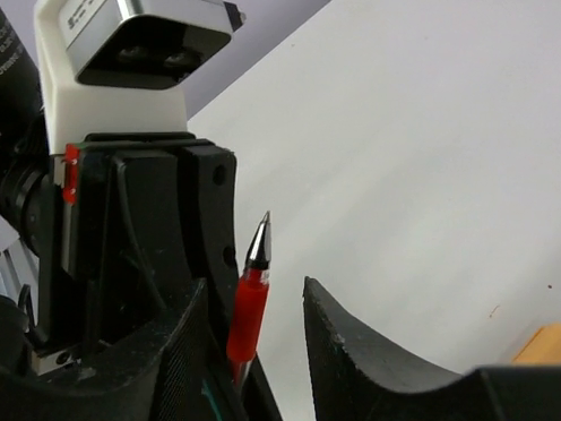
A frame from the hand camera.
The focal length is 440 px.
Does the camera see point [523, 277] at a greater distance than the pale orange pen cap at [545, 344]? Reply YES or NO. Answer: YES.
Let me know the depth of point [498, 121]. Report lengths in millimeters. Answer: Approximately 470 mm.
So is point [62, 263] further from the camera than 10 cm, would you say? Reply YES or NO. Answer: YES.
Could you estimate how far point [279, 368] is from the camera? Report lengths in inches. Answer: Approximately 15.0 in.
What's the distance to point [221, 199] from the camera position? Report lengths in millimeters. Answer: Approximately 173 mm.
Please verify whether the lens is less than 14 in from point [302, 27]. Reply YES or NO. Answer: NO.
